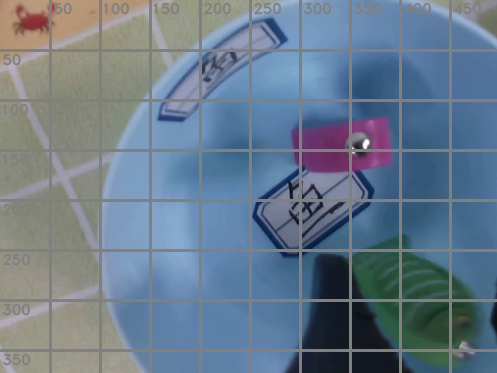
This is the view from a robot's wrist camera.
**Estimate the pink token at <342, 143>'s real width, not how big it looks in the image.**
0.012 meters

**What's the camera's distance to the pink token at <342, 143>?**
0.120 meters

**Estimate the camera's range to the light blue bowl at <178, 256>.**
0.155 meters

